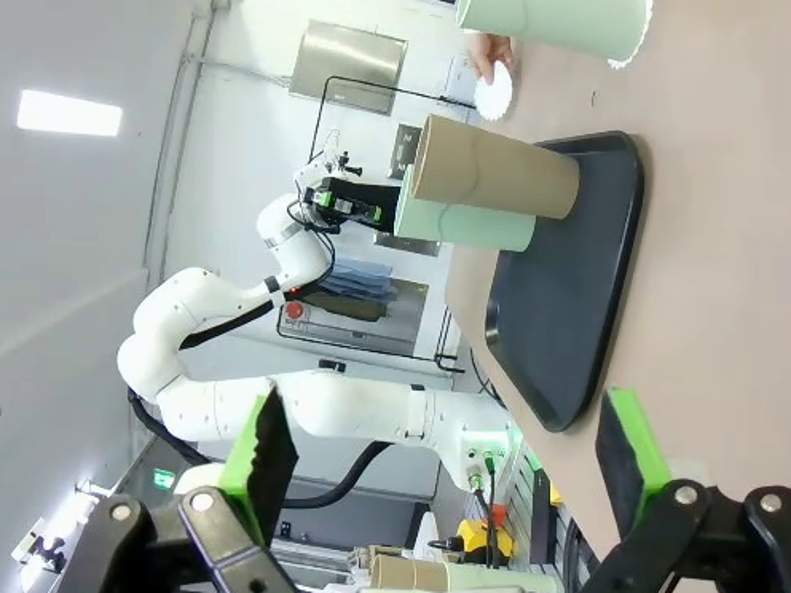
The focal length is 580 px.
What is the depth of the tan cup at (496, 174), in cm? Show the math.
Physical size ≈ 6.9 cm
Endpoints: (488, 208), (505, 138)
Size in pixels = sqrt((505 - 488)^2 + (208 - 138)^2) = 72 px
Distance = focal length * physical size / size in pixels = 580 * 6.9 / 72 = 55.6 cm
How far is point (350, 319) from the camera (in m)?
4.298
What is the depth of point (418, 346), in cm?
440.8
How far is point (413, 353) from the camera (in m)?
4.404
